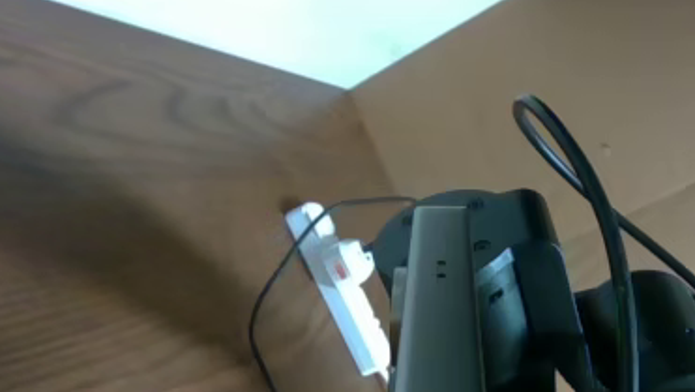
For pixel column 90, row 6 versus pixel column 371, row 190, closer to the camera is pixel column 90, row 6.
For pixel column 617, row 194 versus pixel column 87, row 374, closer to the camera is pixel column 87, row 374.
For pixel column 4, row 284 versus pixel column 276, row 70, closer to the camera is pixel column 4, row 284.
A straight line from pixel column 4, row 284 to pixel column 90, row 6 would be 11.5 inches long.
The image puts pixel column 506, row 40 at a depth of 39.8 inches.
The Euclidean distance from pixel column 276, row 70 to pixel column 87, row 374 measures 22.8 inches.
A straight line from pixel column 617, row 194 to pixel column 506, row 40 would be 12.4 inches long.
